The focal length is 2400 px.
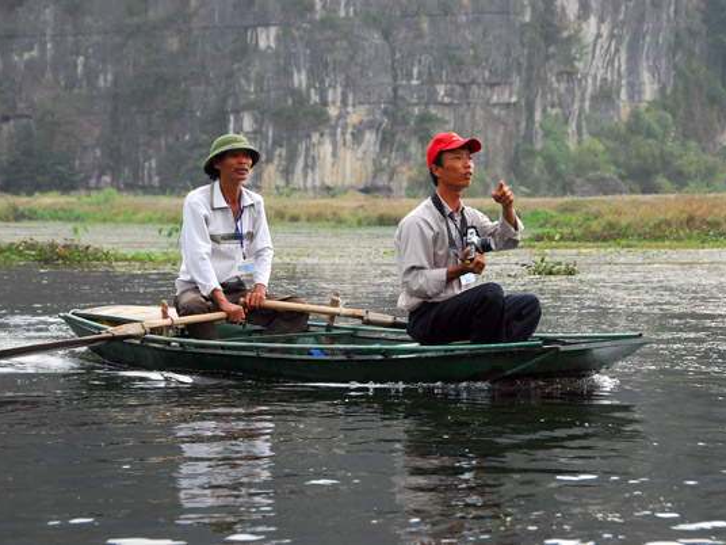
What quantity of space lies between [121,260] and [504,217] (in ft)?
103

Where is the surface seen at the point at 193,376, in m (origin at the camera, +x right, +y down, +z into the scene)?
(-1.13, 0.69, 15.90)

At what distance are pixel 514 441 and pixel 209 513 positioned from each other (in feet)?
9.47

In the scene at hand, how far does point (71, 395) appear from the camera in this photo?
1501 centimetres

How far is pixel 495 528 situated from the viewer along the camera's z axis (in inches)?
337

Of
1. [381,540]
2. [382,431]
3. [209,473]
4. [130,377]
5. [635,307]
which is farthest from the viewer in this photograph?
[635,307]

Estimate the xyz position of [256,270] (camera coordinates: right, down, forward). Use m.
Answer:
(-0.70, -0.01, 15.89)

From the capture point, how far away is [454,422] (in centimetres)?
1264

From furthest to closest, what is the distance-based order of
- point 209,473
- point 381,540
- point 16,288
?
point 16,288, point 209,473, point 381,540

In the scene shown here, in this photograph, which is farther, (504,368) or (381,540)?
(504,368)

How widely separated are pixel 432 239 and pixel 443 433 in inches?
55.2

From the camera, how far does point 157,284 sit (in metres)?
32.8

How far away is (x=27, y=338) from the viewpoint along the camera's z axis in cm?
2027

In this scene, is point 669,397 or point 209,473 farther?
point 669,397

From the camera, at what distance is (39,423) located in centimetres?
1300

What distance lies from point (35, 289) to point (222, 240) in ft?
51.1

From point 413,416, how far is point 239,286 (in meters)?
3.37

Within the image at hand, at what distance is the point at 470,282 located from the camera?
13.1 meters

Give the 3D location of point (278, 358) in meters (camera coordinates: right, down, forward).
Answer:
(-0.52, 0.53, 14.82)

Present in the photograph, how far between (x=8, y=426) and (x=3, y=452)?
1.42 m

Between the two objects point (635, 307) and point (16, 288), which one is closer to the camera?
point (635, 307)

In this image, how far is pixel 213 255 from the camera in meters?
15.9

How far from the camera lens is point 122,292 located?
30114mm
